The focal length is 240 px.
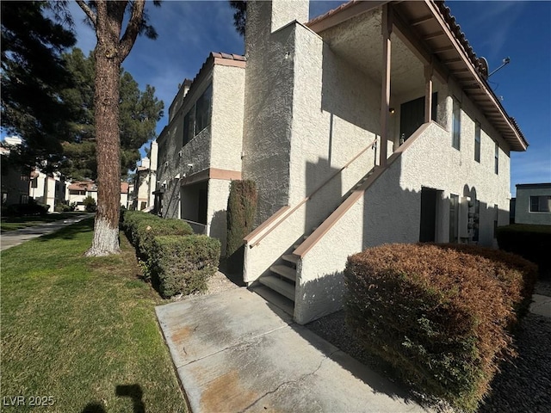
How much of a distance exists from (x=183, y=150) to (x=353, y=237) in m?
10.1

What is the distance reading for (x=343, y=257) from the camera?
4.70 m

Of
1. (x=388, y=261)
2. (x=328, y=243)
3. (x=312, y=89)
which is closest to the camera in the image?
(x=388, y=261)

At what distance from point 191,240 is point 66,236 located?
12.0m

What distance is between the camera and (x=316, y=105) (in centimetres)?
711

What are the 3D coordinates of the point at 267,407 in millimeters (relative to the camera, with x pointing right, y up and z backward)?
(-84, -2065, -2439)

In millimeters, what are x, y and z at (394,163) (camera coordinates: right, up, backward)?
(2987, 1067, -5949)

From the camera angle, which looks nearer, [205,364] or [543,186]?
[205,364]

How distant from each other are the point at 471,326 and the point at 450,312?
0.16m

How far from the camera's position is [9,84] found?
1320cm

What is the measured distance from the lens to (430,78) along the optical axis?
7.25 meters

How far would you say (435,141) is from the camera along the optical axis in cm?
741

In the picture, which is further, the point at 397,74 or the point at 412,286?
the point at 397,74

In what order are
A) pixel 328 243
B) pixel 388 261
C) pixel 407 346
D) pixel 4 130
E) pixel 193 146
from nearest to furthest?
1. pixel 407 346
2. pixel 388 261
3. pixel 328 243
4. pixel 193 146
5. pixel 4 130

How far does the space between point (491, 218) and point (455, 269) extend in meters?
12.8

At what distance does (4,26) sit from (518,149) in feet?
94.7

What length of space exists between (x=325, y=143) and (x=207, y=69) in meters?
5.65

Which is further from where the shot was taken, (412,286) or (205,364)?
(205,364)

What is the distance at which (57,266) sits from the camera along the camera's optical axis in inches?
267

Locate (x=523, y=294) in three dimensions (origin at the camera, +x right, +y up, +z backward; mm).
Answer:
(3303, -1173, -3158)

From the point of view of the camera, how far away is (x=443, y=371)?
2193 mm

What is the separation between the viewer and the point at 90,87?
21625 millimetres

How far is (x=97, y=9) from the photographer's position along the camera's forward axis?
25.7 feet
